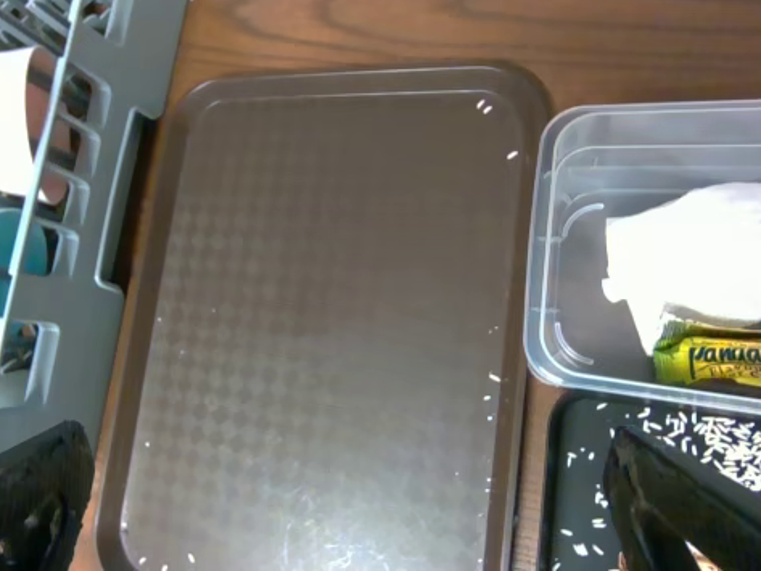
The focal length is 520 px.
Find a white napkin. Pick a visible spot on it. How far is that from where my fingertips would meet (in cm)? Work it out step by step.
Where the fingertips would meet: pixel (340, 471), depth ≈ 9.5 cm
White napkin: pixel (744, 250), depth ≈ 27.4 cm
Ahead = object depth − fingertip depth = 27.4 − 9.5 = 17.9 cm
Right of the fingertips ≈ 21.4 cm
Down from the fingertips ≈ -5.0 cm
Total distance = √(ahead² + right² + down²) = √(17.9² + 21.4² + (-5.0)²) = 28.3 cm
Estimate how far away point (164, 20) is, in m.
0.45
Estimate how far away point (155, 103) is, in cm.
44.5
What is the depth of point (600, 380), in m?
0.31
